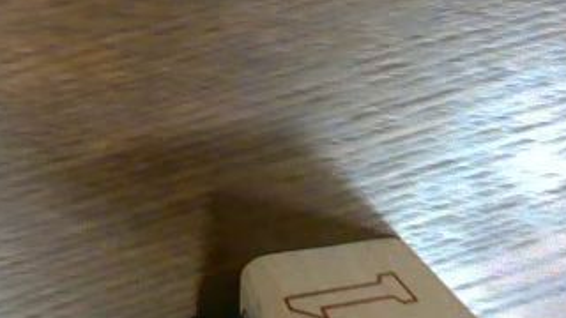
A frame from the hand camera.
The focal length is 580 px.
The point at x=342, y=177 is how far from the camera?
9.5 cm, roughly.
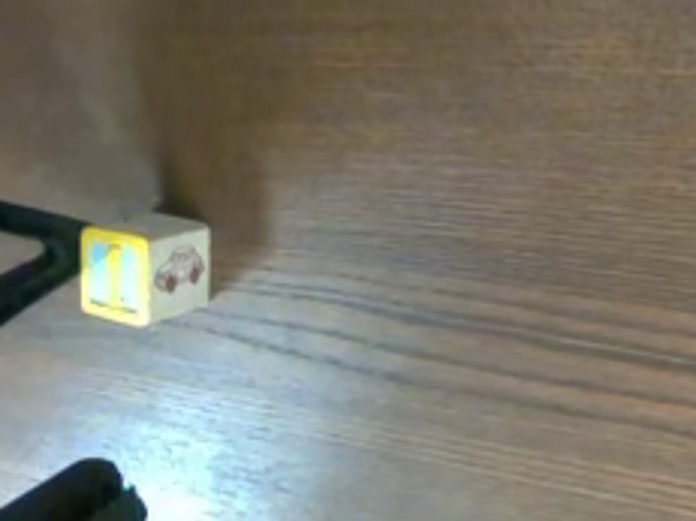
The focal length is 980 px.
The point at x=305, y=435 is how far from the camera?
35.2 cm, roughly.
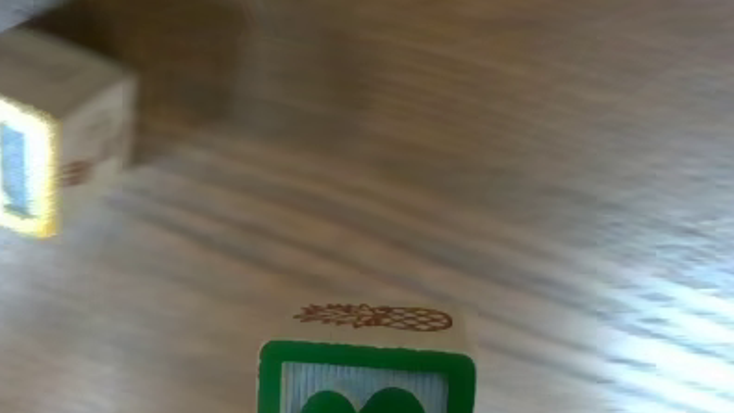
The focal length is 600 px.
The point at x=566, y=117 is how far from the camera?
12.5 cm, roughly.
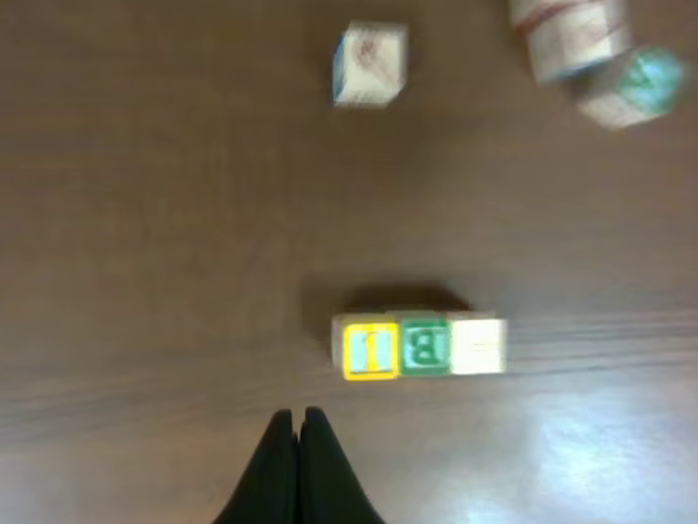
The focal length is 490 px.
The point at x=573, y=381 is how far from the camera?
32.2 cm, roughly.
